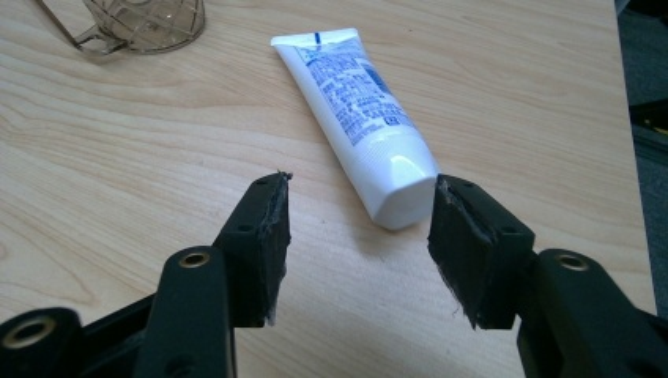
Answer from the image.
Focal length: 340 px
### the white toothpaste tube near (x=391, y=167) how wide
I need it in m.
0.038 m

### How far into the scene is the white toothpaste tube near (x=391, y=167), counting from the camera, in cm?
14.1 cm

